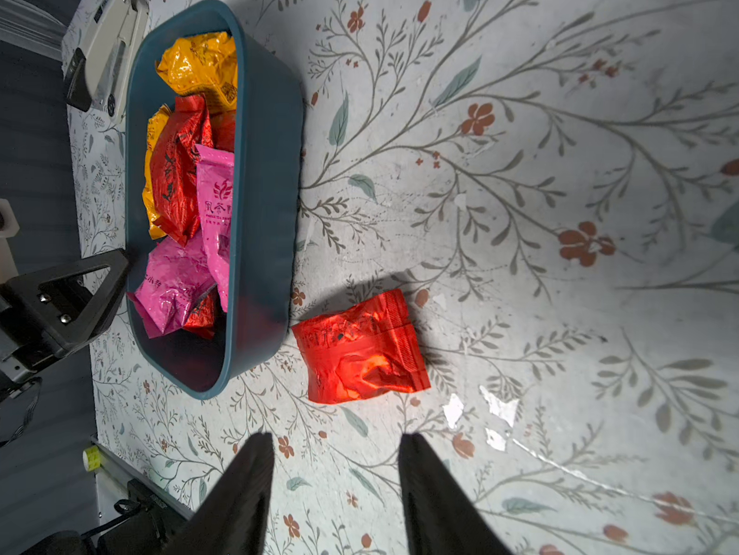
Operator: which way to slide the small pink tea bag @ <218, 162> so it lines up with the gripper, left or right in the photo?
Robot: Right.
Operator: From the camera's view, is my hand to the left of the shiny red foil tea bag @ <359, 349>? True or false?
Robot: True.
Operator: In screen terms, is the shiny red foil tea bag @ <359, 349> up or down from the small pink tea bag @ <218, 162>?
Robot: Down.
